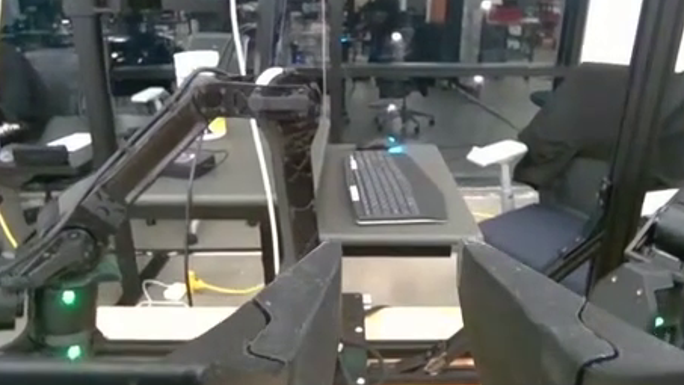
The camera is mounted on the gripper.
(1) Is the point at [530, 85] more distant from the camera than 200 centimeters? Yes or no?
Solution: yes
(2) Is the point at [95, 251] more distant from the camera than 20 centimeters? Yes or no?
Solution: yes
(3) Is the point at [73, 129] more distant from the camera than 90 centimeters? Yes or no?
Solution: yes
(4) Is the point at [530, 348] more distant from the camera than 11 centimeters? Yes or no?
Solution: no
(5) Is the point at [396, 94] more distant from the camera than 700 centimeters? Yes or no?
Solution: no
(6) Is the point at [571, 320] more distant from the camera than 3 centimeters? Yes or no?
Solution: yes
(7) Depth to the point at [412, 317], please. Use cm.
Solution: 81.0 centimeters
